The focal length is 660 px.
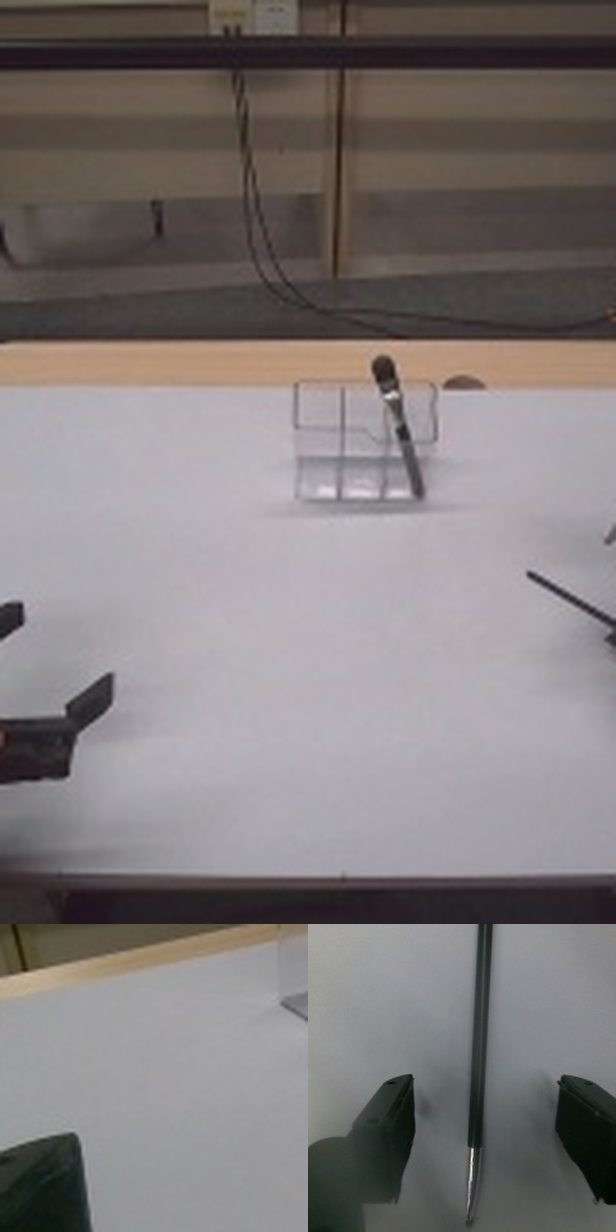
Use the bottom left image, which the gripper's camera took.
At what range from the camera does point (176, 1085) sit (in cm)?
34.2

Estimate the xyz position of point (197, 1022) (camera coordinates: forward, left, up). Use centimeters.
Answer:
(40.2, -2.7, 3.3)

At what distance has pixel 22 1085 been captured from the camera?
359mm

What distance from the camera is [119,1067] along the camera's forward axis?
14.36 inches

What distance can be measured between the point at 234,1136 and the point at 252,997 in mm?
149

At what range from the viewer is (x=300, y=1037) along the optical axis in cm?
37.2

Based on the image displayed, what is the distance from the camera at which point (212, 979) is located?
17.80 inches

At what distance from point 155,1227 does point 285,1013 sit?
0.193m

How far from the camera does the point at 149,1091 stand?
0.341 meters

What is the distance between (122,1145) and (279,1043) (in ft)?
0.386

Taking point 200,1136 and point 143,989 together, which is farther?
point 143,989

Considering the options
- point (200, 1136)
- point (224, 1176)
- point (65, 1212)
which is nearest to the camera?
point (65, 1212)

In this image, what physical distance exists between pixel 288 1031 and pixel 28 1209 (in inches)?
12.42

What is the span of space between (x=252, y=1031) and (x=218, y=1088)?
0.064 m

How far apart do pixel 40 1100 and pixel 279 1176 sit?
13.2cm

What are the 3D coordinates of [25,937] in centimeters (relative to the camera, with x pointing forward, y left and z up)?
(155.8, 26.1, 30.1)

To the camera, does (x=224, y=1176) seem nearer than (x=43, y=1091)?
Yes

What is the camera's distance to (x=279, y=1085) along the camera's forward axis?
1.083 feet

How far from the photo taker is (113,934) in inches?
64.09

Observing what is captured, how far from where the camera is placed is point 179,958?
0.553 metres

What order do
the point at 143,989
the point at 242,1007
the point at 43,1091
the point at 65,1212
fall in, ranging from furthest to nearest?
1. the point at 143,989
2. the point at 242,1007
3. the point at 43,1091
4. the point at 65,1212

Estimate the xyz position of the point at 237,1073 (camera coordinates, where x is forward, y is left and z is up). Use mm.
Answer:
(347, -44, 3)
